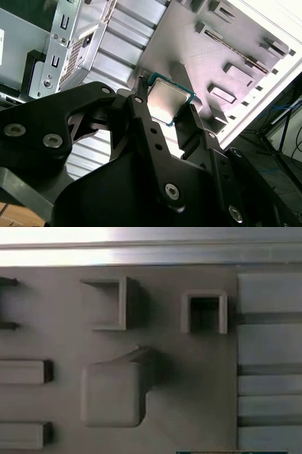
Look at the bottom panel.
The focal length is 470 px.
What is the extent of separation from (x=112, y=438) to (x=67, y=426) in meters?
0.04

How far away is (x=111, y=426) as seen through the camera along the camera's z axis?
8.91 inches

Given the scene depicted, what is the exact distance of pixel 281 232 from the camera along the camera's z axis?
352mm

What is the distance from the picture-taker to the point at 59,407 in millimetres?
372

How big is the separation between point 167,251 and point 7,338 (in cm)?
14.1

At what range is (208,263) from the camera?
1.181ft

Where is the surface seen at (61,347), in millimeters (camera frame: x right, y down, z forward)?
(-68, 5, 370)

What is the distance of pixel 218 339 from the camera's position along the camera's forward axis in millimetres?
357

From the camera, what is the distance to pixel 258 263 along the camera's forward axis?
14.00 inches

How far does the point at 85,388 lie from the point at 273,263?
0.20 meters

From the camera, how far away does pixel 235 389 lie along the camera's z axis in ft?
1.17

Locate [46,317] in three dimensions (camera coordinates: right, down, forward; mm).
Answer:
(-80, -19, 372)

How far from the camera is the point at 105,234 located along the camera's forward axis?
1.211 ft

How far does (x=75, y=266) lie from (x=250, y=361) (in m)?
0.16

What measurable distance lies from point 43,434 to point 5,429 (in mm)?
29

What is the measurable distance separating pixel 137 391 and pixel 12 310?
0.19 m

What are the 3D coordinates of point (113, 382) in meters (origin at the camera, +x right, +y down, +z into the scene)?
(-0.017, 0.020, 0.225)

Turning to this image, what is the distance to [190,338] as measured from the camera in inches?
14.11
